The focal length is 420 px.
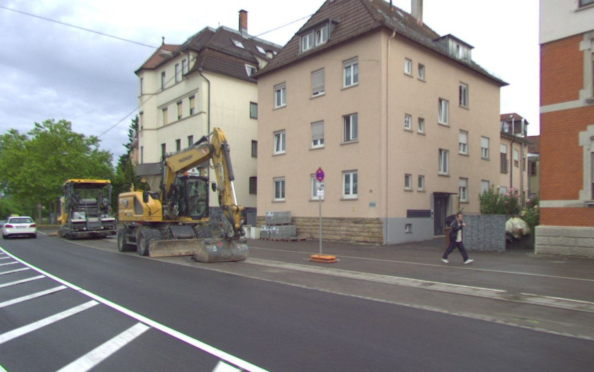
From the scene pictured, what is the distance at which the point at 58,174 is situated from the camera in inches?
2223

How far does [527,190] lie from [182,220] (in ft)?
112

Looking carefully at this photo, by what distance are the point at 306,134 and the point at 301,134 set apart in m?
0.43

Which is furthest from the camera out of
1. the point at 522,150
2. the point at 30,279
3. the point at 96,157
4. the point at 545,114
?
the point at 96,157

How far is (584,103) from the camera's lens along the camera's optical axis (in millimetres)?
13002

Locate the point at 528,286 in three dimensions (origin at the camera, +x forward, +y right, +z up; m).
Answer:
(9.01, 5.23, -2.19)

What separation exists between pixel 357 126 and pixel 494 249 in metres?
10.3

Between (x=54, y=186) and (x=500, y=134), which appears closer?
(x=500, y=134)

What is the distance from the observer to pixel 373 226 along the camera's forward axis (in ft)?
63.5

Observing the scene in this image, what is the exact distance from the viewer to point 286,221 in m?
23.4

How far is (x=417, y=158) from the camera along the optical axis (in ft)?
69.5

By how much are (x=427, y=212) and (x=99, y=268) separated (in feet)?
50.3

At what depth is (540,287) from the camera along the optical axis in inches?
348

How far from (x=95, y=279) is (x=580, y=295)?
456 inches

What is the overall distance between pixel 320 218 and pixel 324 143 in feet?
12.9

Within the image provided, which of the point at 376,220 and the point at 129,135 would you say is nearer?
the point at 376,220

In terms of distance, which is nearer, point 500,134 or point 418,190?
point 418,190

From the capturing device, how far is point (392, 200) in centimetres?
1971

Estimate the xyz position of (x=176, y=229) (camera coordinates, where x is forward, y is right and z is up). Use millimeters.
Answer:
(18238, -5132, -1816)

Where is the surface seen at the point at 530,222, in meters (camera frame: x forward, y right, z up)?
(16.05, 9.33, -1.40)

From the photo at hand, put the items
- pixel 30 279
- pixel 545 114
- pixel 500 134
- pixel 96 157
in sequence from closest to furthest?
pixel 30 279
pixel 545 114
pixel 500 134
pixel 96 157

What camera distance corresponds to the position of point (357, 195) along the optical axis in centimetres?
2062

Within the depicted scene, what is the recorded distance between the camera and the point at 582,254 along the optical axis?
12.7 meters
